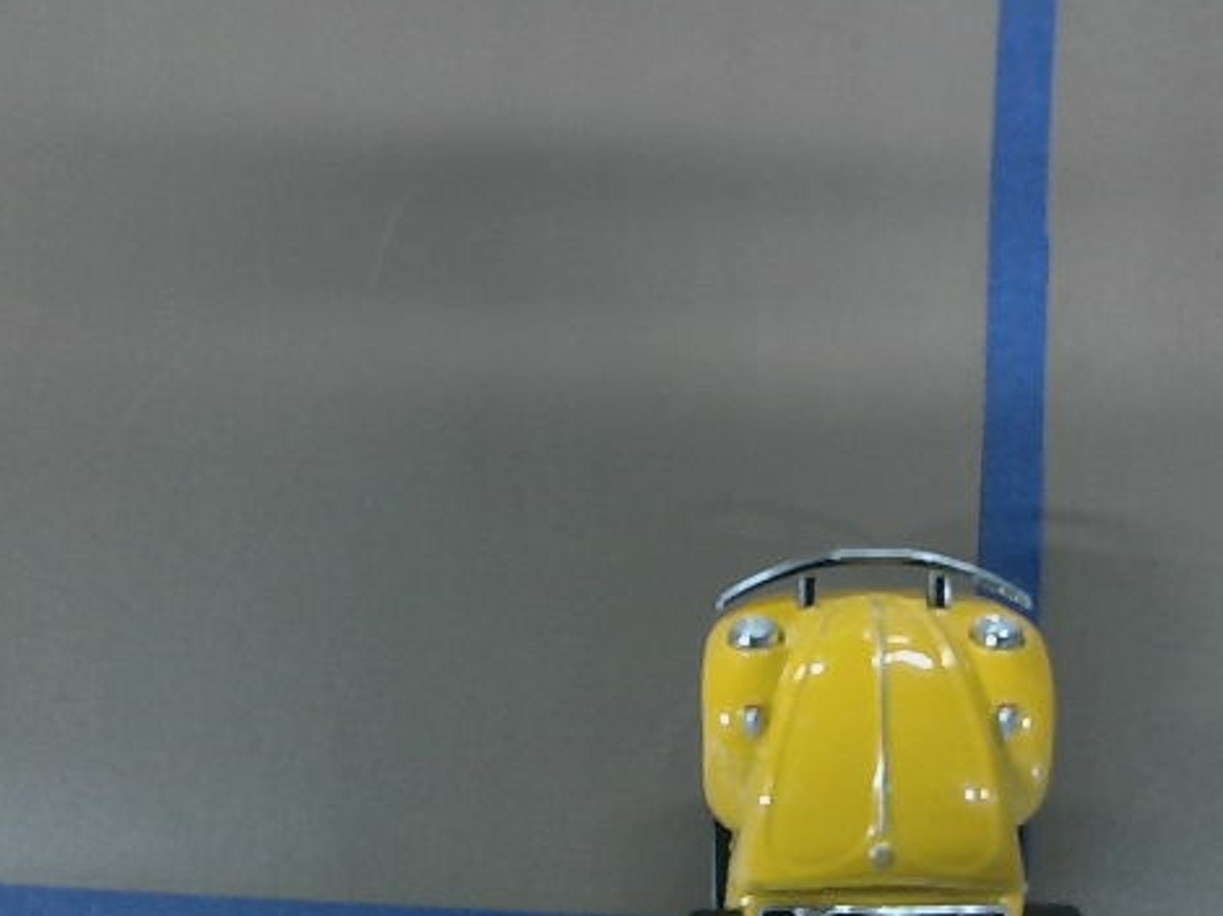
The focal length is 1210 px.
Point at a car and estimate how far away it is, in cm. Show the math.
Position in the image: (878, 711)
Endpoints: (719, 863), (1021, 863)
Apparent size = 1021 − 719 = 302 px
Physical size ≈ 3.7 cm
Distance = focal length × physical size ÷ apparent size = 1210 × 3.7 ÷ 302 = 14.8 cm
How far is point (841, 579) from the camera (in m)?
0.201
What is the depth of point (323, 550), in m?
0.204
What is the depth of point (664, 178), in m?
0.211
